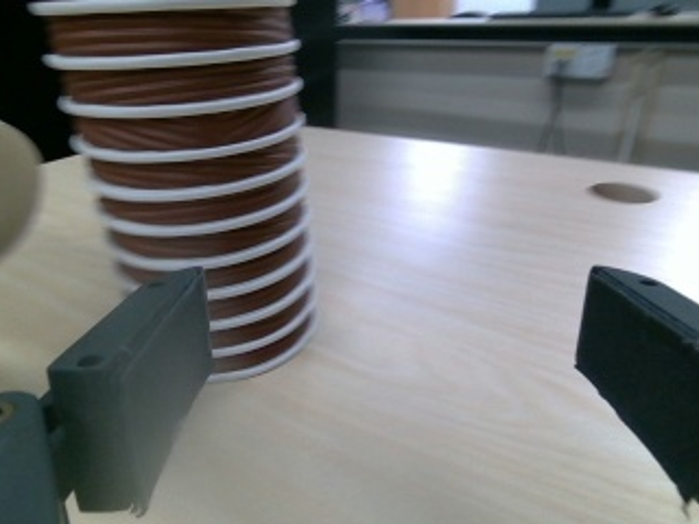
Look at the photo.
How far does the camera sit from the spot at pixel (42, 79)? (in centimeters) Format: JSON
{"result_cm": 98.5}
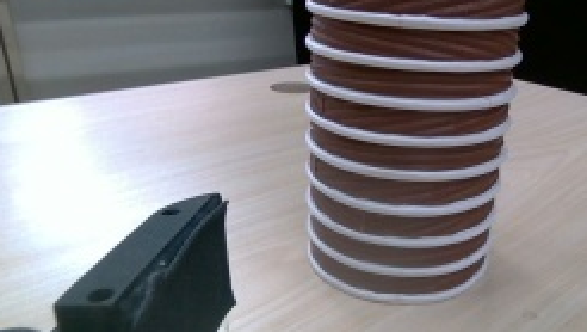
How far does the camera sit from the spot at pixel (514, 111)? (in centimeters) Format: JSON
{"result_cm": 47.0}
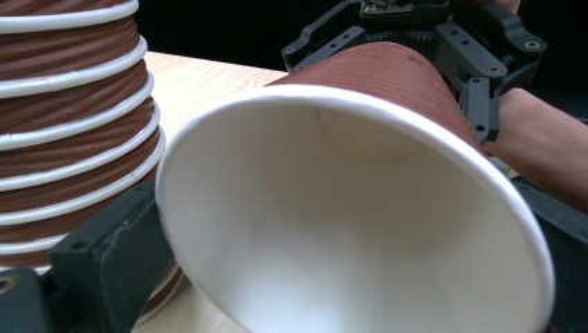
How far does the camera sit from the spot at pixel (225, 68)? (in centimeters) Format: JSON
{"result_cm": 50.8}
